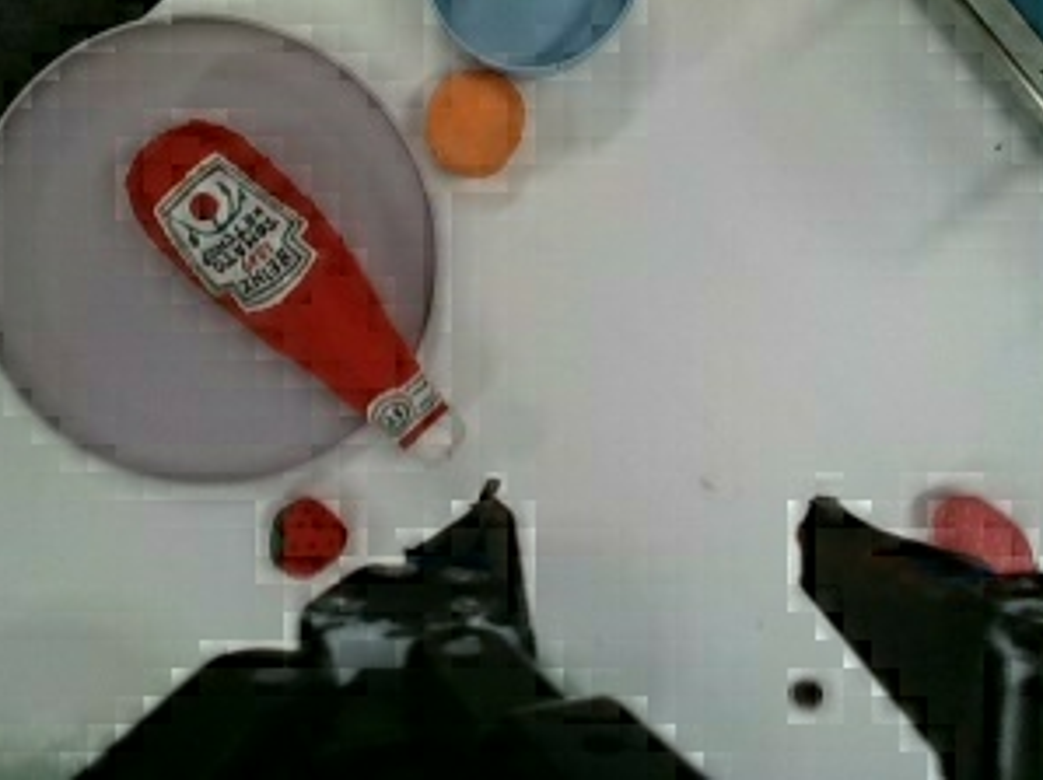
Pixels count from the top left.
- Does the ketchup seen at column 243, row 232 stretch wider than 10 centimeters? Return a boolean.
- false
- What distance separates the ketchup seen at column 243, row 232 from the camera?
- 21.4 inches
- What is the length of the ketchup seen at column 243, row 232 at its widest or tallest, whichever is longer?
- 8.7 inches
